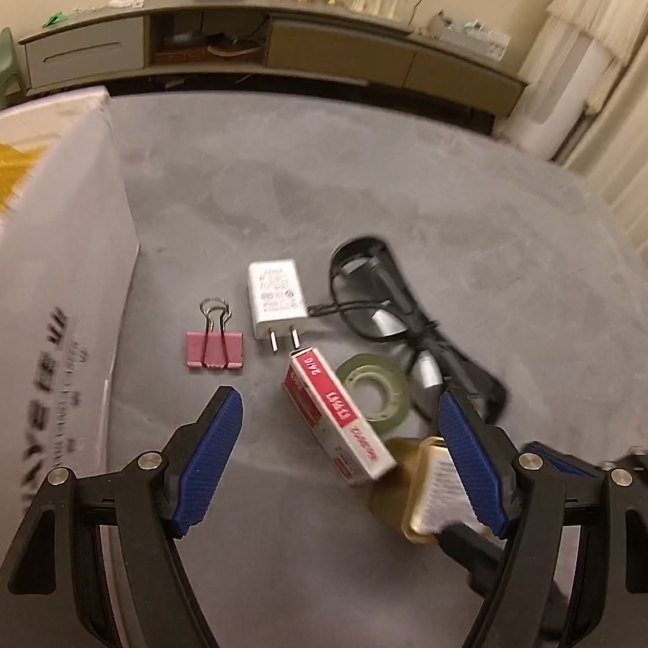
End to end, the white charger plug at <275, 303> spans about 4.7 centimetres.
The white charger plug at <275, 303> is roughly 3.1 centimetres across.
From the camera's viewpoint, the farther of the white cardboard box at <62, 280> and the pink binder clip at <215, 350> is the pink binder clip.
